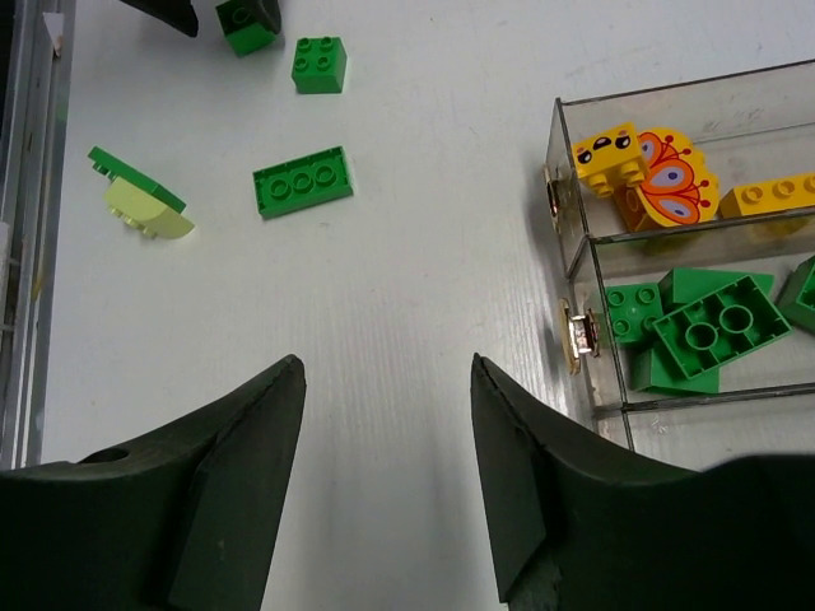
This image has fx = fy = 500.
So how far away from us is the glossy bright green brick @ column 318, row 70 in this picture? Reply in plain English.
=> Relative to the camera, the glossy bright green brick @ column 318, row 70 sits at a depth of 340 mm.
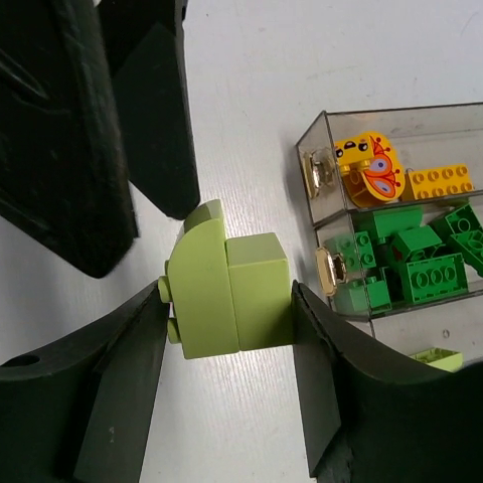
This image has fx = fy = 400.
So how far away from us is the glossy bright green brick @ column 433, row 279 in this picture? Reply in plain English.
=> Relative to the camera, the glossy bright green brick @ column 433, row 279 sits at a depth of 320 mm.
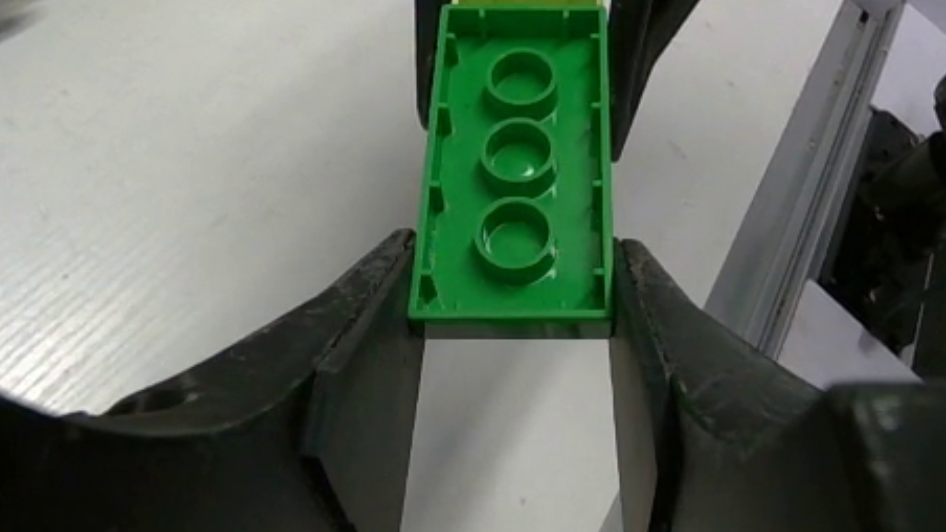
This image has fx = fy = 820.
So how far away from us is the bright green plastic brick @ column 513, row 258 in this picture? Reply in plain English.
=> Relative to the camera, the bright green plastic brick @ column 513, row 258 sits at a depth of 134 mm.
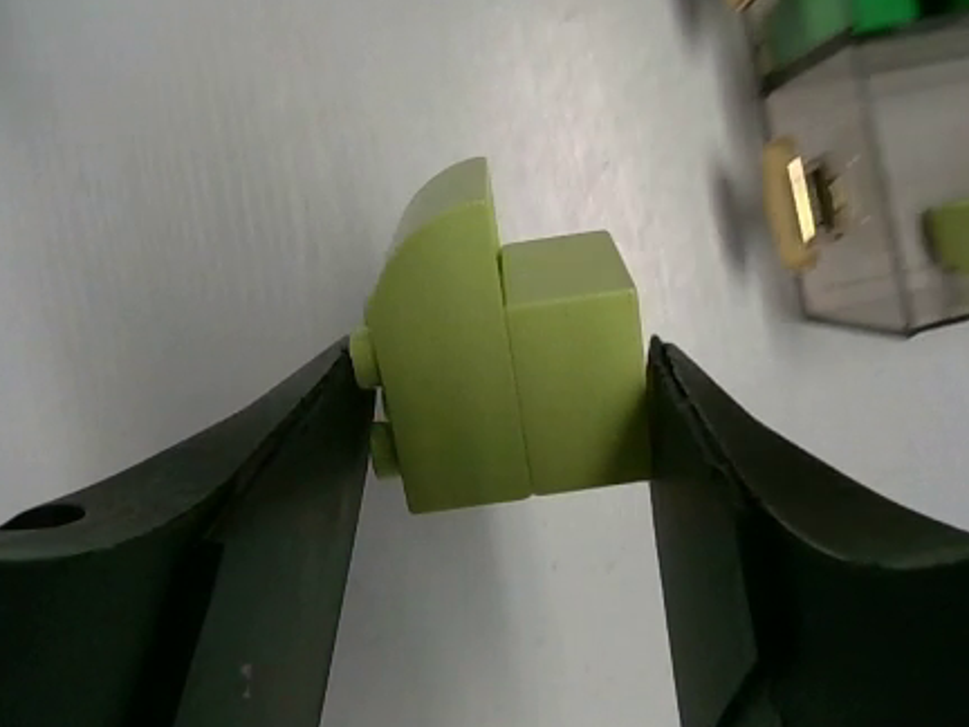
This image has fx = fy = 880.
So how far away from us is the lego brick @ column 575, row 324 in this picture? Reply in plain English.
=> Relative to the camera, the lego brick @ column 575, row 324 sits at a depth of 126 mm.
